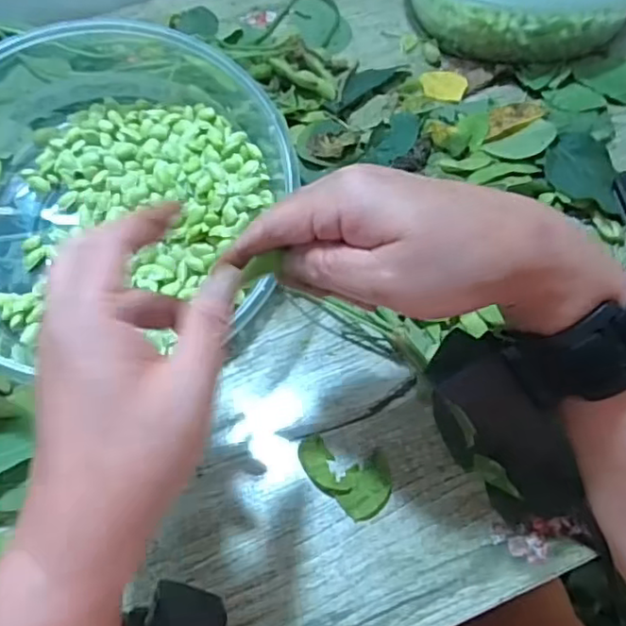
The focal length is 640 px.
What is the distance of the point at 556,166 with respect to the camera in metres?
0.458

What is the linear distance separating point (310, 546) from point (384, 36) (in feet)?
1.453

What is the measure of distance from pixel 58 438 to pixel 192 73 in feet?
1.233

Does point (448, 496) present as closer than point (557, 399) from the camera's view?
No

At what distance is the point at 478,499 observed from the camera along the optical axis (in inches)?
14.26

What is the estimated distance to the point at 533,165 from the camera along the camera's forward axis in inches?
18.44

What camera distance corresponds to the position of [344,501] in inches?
14.40

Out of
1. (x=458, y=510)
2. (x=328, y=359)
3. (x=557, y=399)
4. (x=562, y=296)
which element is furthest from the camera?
(x=328, y=359)

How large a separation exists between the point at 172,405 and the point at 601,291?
174mm

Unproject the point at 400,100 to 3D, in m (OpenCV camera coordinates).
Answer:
(0.071, -0.171, 0.504)

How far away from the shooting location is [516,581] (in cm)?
34.5

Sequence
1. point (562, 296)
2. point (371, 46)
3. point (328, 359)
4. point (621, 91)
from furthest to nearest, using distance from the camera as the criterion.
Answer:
point (371, 46) > point (621, 91) > point (328, 359) > point (562, 296)

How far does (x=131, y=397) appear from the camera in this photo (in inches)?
8.95

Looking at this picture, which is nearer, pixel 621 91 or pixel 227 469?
pixel 227 469

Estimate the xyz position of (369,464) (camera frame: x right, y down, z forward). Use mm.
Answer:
(33, 87, 377)

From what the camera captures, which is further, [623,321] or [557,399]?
[557,399]

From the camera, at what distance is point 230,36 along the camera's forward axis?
1.885 feet

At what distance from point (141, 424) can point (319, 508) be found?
0.171 metres

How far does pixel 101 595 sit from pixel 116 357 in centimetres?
8.2

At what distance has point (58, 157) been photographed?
0.434 m

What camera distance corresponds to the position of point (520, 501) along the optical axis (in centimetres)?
36.0

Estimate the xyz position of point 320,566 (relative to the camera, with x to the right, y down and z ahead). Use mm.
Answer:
(4, 136, 353)

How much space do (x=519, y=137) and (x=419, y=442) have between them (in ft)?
0.808
